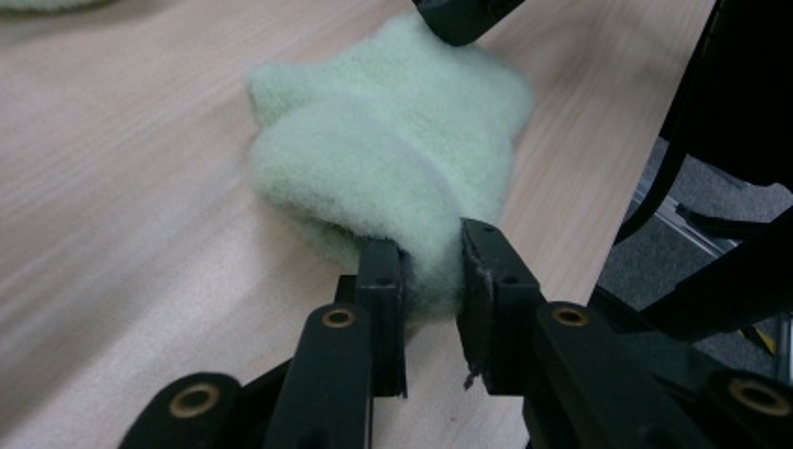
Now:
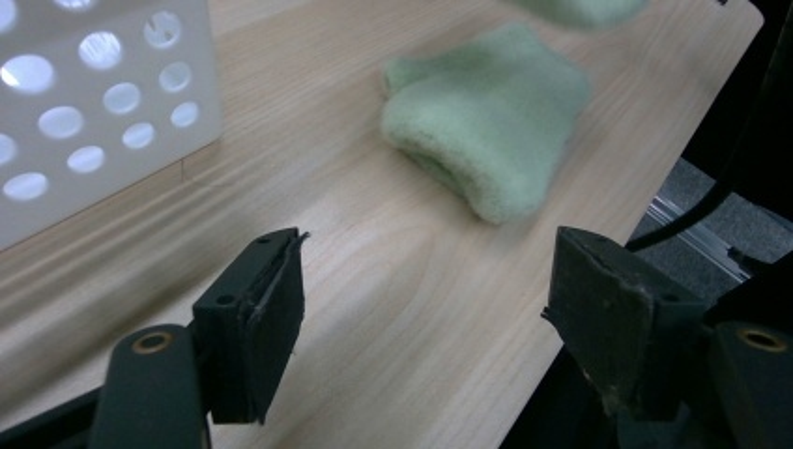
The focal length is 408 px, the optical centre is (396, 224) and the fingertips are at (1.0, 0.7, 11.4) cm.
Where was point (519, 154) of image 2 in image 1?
[445, 209]
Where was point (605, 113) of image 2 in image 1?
[554, 120]
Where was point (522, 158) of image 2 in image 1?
[449, 213]
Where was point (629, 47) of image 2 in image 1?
[579, 27]
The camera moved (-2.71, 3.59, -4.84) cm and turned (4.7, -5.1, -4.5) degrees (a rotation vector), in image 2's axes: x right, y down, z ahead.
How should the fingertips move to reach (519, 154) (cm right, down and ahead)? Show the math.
In image 1: (445, 209)
Lens distortion: small
With the camera's turn undone = (445, 209) rotated by (-4.7, 5.1, 4.5) degrees = (482, 248)
Shift in y = 248 − 154 = 94 px
Pixels from centre = 248 − 224 = 24 px
Depth = (focal length × move down − pixels from centre × move ahead) / shift = (408 × 3.59 − 24 × (-4.84)) / 94 = (1464.72 − (-116.16)) / 94 = 1580.88 / 94 = 16.8 cm
Right of the camera = (x − centre x) × depth / focal length = (519 − 396) × 16.8 / 408 = 5.1 cm
Down from the camera = (y − centre y) × depth / focal length = (154 − 224) × 16.8 / 408 = -2.9 cm
Offset = (right, down, depth) − fingertips = (5.1, -2.9, 16.8) − (1.0, 0.7, 11.4) = (4.1, -3.6, 5.4) cm
Is that point where the fingertips would close? no
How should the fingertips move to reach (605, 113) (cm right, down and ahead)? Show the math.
In image 1: (554, 120)
Lens distortion: small
With the camera's turn undone = (554, 120) rotated by (-4.7, 5.1, 4.5) degrees = (601, 166)
Shift in y = 166 − 113 = 53 px
Pixels from centre = 166 − 224 = -58 px
Depth = (focal length × move down − pixels from centre × move ahead) / shift = (408 × 3.59 − (-58) × (-4.84)) / 53 = (1464.72 − 280.72) / 53 = 1184 / 53 = 22.3 cm
Right of the camera ≈ 11.5 cm
Down from the camera ≈ -6.2 cm
Offset = (right, down, depth) − fingertips = (11.5, -6.2, 22.3) − (1.0, 0.7, 11.4) = (10.5, -6.9, 10.9) cm
Is that point where the fingertips would close? no
